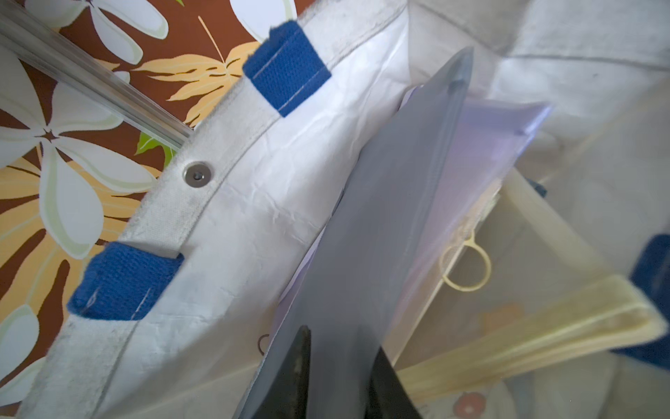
how far away is the cream-zipped pouch seen at <543, 326> from the camera in this shot
Around 3.2 inches.
Is the spot at <290, 189> nearer to the point the photo was taken from than the spot at <395, 56>? Reply YES or NO.
NO.
distance camera the spot at <279, 144>
Around 6.2 inches.
What depth would a depth sensor at the camera report for the spot at <561, 17>?
Around 3.3 inches.
Tell me whether the spot at <406, 82> is closer to the camera than the spot at <131, 55>. Reply YES or NO.
YES.
how far away is the spot at <309, 245> from the camera in this shot
Around 9.5 inches.
How far does the cream-zipped pouch seen at <543, 326> sit from the spot at <131, 55>?
Around 19.9 inches.
